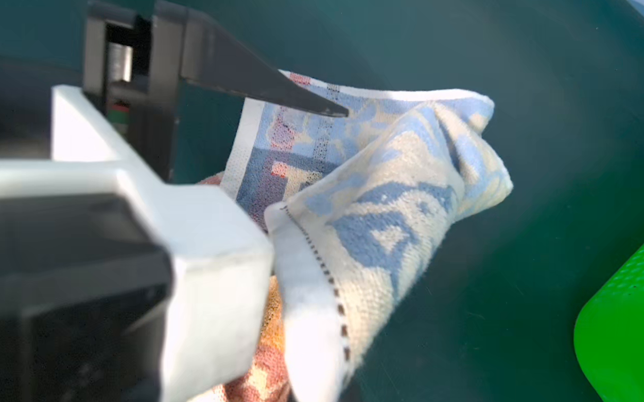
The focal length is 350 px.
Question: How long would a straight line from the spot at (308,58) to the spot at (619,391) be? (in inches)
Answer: 11.4 in

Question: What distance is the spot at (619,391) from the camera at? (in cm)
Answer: 21.9 cm

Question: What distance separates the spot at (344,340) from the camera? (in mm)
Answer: 79 mm

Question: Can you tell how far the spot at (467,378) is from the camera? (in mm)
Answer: 245 mm

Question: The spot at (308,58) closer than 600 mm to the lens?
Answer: Yes

